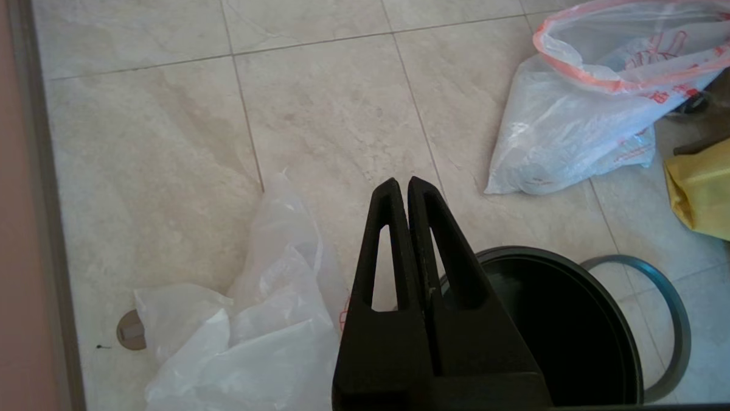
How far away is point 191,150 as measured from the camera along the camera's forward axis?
25.45 inches

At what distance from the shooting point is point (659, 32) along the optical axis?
653 millimetres

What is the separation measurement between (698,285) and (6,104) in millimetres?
1186

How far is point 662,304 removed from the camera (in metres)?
0.721

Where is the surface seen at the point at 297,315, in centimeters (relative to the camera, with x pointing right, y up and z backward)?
(-7.4, -11.9, -43.0)

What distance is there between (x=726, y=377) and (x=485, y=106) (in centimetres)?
65.8

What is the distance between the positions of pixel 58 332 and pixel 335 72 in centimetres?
59.7

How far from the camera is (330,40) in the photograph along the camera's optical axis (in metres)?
0.762

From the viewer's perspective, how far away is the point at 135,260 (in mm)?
607

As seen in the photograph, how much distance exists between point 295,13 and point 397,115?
0.937 ft

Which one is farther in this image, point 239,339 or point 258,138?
point 258,138

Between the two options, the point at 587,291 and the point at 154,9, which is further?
the point at 154,9

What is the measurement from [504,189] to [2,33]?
0.816 m

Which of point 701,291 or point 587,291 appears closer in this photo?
point 587,291

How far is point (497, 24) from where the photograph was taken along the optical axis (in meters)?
0.836

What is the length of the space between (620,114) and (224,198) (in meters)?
0.654

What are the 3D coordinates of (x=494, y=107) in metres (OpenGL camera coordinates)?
(0.250, 0.190, -0.765)

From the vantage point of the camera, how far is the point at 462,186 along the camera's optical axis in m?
0.709

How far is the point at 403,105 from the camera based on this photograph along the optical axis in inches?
28.59

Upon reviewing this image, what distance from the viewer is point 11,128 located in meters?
0.561

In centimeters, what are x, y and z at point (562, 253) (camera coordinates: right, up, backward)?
(35.7, -8.7, -71.2)
